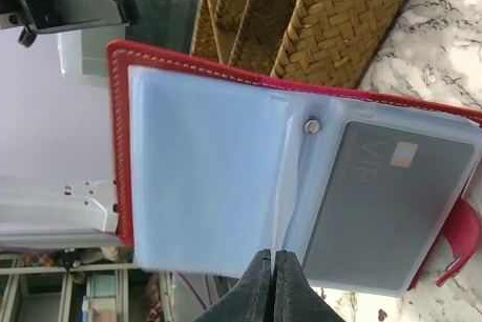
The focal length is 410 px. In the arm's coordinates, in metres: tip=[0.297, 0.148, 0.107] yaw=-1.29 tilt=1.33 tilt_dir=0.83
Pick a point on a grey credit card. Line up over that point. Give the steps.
Grey credit card: at (392, 186)
Where the gripper would land: (462, 255)
Gap right in the picture: about 0.006 m (measured parallel to the ground, though from here the point appears left of the landing spot)
Gap up in the picture: about 0.028 m
Picture right, in the arm's axes = (cos(yaw), sin(yaw)) = (cos(-1.29), sin(-1.29)) = (0.277, -0.961)
Picture up, in the arm's axes = (-sin(yaw), cos(yaw)) = (0.961, 0.277)
Move = gap right * picture right + gap up * picture up = 0.006 * (0.277, -0.961) + 0.028 * (0.961, 0.277) = (0.029, 0.002) m
New position = tip + move = (0.297, 0.148) + (0.029, 0.002) = (0.326, 0.150) m
Distance to move = sqrt(0.029^2 + 0.002^2) = 0.029 m
Lined up already (within 0.02 m)? 0.029 >= 0.02, so no
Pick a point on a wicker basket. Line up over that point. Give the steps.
Wicker basket: at (310, 19)
Where the gripper would land: (462, 255)
Gap right in the picture: about -0.050 m
Gap up in the picture: about 0.129 m
Picture right, in the arm's axes = (cos(yaw), sin(yaw)) = (cos(-1.29), sin(-1.29)) = (0.277, -0.961)
Picture up, in the arm's axes = (-sin(yaw), cos(yaw)) = (0.961, 0.277)
Move = gap right * picture right + gap up * picture up = -0.050 * (0.277, -0.961) + 0.129 * (0.961, 0.277) = (0.110, 0.084) m
New position = tip + move = (0.297, 0.148) + (0.110, 0.084) = (0.407, 0.232) m
Distance to move = sqrt(0.110^2 + 0.084^2) = 0.138 m
Lined up already (within 0.02 m)? 0.138 >= 0.02, so no
